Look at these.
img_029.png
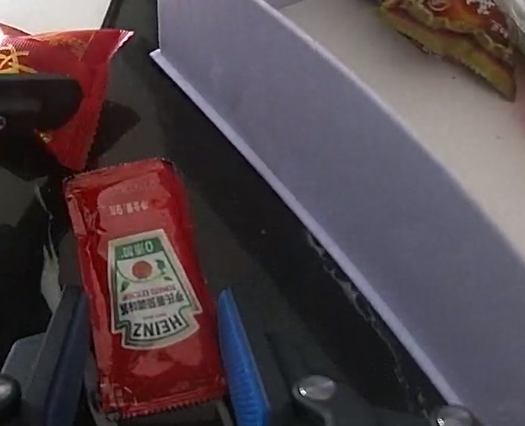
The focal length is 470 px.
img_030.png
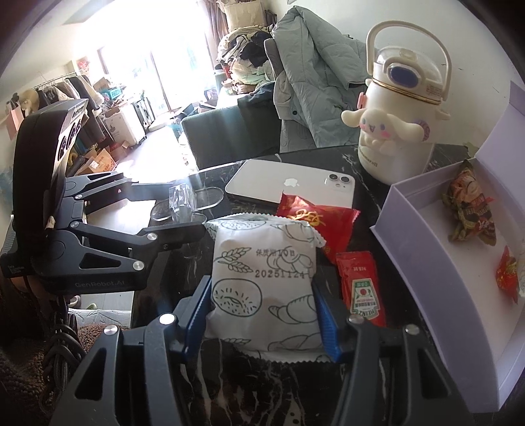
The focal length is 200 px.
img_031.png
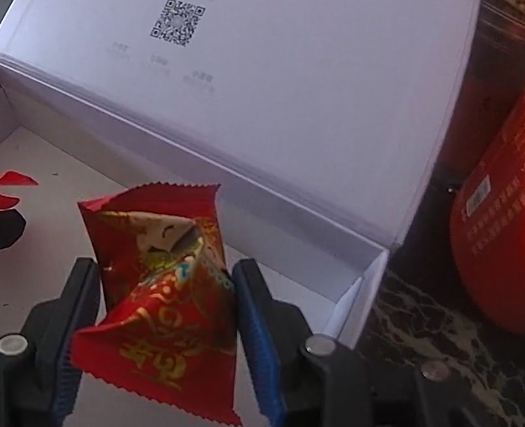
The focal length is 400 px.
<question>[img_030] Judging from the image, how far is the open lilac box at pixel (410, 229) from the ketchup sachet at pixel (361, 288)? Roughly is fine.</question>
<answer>Roughly 6 centimeters.</answer>
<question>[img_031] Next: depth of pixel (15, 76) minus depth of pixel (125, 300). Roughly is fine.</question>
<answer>Around 7 centimeters deeper.</answer>
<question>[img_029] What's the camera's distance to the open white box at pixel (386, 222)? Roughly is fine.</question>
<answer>Roughly 12 centimeters.</answer>
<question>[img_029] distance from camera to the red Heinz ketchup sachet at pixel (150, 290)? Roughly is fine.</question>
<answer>It's 13 centimeters away.</answer>
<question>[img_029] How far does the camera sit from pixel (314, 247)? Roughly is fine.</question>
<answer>15 centimeters, roughly.</answer>
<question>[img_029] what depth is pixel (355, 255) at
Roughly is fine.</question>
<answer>14 centimeters, roughly.</answer>
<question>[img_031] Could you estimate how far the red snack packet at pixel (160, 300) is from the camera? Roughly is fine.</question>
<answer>The red snack packet at pixel (160, 300) sits about 9 centimeters away.</answer>
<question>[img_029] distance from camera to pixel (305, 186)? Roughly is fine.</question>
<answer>Pixel (305, 186) sits about 14 centimeters away.</answer>
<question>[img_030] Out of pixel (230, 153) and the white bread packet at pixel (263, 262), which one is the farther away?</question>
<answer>I think pixel (230, 153).</answer>
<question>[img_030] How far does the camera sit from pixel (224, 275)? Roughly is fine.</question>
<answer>It's roughly 10 centimeters from the lens.</answer>
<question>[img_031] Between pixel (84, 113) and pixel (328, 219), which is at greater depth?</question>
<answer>Farther: pixel (84, 113)</answer>
